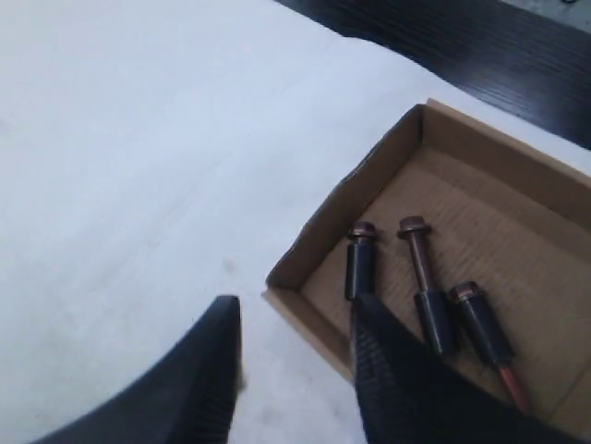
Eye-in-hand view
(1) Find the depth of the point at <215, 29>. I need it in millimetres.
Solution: The point at <215, 29> sits about 384 mm away.
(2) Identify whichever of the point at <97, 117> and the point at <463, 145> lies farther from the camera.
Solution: The point at <97, 117>, I'd say.
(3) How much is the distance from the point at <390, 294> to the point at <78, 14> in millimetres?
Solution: That's roughly 397 mm.
